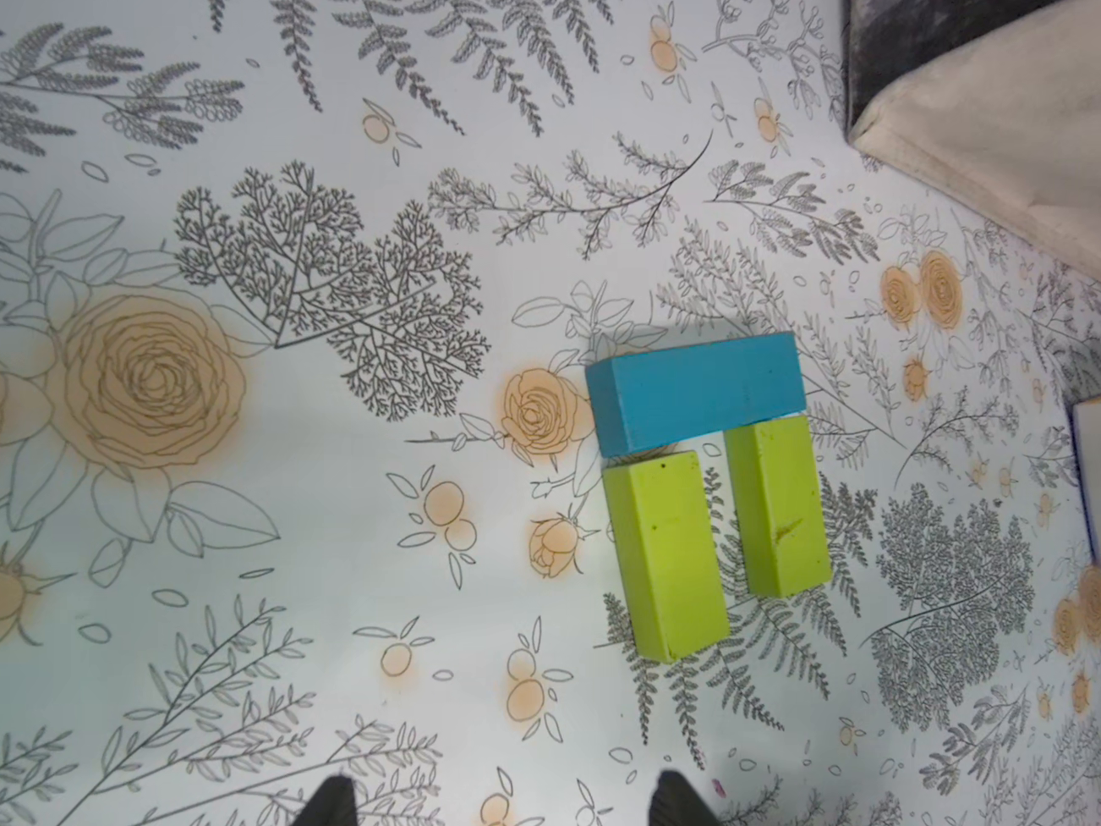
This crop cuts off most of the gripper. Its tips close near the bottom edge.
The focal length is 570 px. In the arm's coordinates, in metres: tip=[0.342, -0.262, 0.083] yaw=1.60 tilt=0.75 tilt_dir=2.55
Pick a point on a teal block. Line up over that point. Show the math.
Teal block: pixel (693, 390)
Spot straight below the gripper: (379, 708)
Offset right in the image: about 0.101 m
Offset up in the image: about 0.088 m
Image right, in the arm's axes = (cos(yaw), sin(yaw)) = (cos(1.60), sin(1.60)) = (-0.029, 1.000)
Image up, in the arm's axes = (-sin(yaw), cos(yaw)) = (-1.000, -0.029)
Move = offset right * image right + offset up * image up = 0.101 * (-0.029, 1.000) + 0.088 * (-1.000, -0.029) = (-0.091, 0.098) m
Goal = tip + move = (0.342, -0.262) + (-0.091, 0.098) = (0.251, -0.164) m
Distance to move = sqrt((-0.091)^2 + 0.098^2) = 0.134 m
Already lined up (within 0.02 m)? 0.134 >= 0.02, so no
